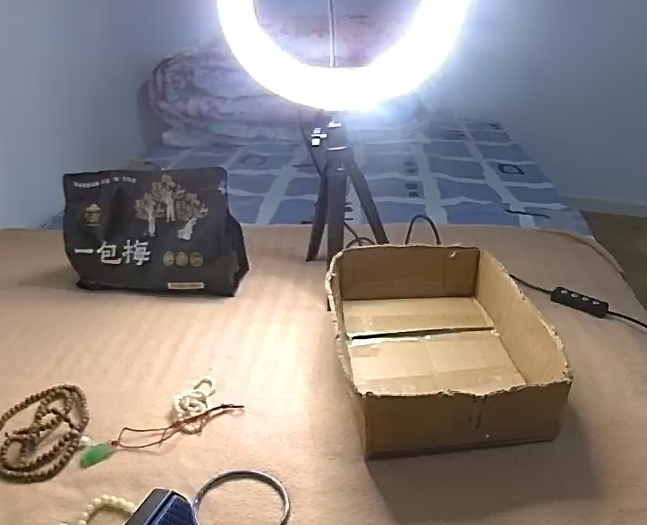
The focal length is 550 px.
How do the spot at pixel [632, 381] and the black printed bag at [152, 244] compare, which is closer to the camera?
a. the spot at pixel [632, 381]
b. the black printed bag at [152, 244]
a
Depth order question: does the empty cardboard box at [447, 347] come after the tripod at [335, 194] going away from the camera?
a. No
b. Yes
a
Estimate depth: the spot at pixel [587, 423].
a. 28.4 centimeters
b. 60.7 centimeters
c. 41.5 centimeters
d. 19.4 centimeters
c
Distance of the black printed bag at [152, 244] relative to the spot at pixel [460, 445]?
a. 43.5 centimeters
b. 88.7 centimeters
a
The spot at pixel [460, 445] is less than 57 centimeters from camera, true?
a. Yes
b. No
a
